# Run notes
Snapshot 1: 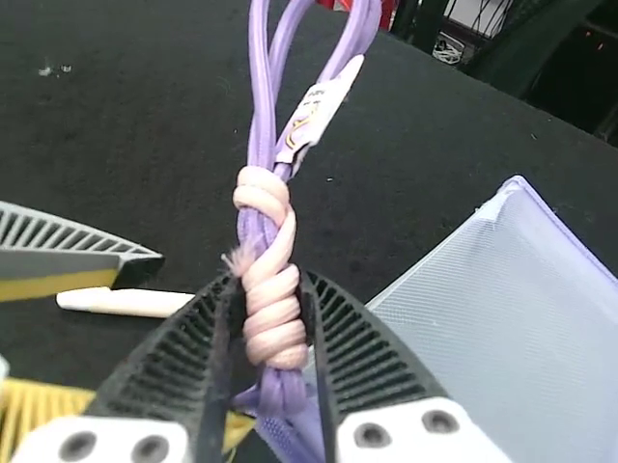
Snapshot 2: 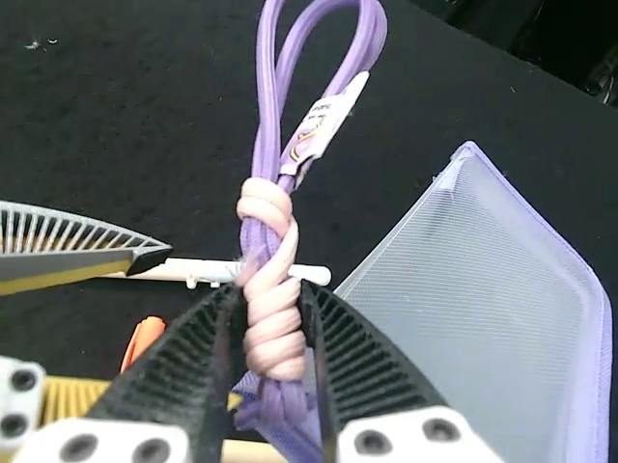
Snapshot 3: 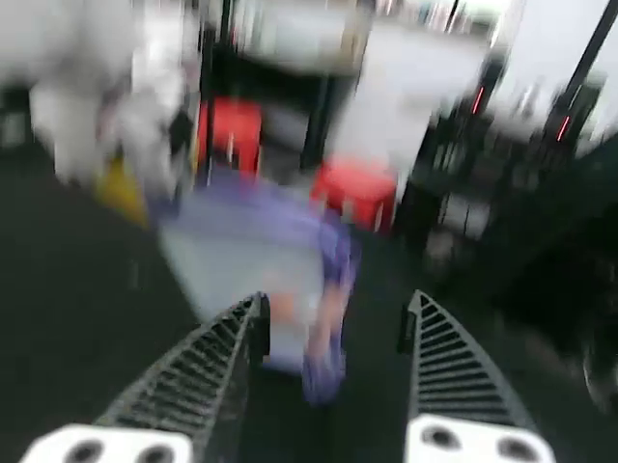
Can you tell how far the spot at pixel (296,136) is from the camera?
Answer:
About 254.7 cm
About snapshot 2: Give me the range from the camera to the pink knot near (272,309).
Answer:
About 11.8 cm
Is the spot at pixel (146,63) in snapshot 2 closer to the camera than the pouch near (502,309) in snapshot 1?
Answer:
No
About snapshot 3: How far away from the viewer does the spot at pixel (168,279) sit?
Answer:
About 46.5 cm
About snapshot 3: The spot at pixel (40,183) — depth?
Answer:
About 57.1 cm
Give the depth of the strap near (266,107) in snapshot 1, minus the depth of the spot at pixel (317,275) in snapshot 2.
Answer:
-11.9 cm
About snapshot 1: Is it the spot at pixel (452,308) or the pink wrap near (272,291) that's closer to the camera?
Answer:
The pink wrap near (272,291)
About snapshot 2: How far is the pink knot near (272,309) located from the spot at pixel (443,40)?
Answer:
About 34.2 cm
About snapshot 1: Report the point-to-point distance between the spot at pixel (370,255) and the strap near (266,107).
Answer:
About 14.9 cm
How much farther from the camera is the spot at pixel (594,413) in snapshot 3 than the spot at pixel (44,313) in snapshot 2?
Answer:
18.9 cm
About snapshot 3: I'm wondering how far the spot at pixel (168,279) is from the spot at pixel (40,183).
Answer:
About 25.2 cm
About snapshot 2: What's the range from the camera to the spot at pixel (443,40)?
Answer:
About 37.7 cm
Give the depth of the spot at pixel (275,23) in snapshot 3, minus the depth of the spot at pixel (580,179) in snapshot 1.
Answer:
211.5 cm
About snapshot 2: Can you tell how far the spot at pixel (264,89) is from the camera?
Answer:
About 13.2 cm
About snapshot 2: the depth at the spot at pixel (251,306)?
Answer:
About 12.0 cm
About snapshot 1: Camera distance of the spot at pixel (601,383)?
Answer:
About 22.6 cm
